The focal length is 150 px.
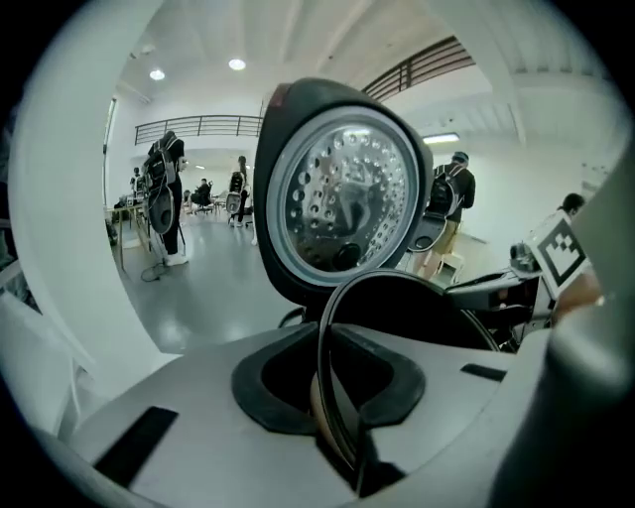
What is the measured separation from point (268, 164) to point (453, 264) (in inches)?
108.62

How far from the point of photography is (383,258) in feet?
0.817

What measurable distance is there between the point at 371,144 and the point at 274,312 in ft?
4.239

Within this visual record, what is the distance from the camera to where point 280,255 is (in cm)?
15.7

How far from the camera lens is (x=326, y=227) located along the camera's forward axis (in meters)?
0.176

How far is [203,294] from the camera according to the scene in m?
1.135

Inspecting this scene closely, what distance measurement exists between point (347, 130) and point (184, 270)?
2013mm

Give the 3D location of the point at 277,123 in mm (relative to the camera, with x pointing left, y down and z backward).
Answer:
(33, -98, -91)

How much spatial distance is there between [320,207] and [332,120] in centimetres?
8.8

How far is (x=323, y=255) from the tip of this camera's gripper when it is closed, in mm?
97

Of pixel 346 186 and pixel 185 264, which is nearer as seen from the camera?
pixel 346 186

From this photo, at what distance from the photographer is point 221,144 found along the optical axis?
145.51 inches

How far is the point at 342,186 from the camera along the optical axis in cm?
15.8

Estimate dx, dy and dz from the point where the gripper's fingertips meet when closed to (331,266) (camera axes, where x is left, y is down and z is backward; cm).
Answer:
(-0.8, -3.2, -10.0)

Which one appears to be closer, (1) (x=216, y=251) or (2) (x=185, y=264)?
(2) (x=185, y=264)

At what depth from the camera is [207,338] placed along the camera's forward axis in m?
0.784

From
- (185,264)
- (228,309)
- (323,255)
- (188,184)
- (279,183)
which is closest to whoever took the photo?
(279,183)

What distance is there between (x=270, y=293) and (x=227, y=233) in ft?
6.187

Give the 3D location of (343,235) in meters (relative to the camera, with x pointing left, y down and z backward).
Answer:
(-0.030, -0.021, -0.194)

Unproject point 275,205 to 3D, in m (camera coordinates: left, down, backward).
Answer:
(0.042, -0.042, -0.131)

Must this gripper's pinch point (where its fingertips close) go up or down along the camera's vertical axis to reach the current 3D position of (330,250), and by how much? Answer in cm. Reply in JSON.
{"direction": "up", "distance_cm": 5.5}

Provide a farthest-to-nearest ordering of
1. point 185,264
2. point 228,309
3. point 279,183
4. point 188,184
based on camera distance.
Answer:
point 188,184 → point 185,264 → point 228,309 → point 279,183

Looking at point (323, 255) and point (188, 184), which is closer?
point (323, 255)

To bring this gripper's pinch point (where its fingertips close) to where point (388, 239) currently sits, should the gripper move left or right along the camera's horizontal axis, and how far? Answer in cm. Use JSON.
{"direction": "right", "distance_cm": 10.6}

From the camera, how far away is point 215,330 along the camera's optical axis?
0.861 m

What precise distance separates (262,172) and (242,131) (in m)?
6.019

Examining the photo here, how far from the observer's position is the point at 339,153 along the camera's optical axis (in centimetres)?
13.7
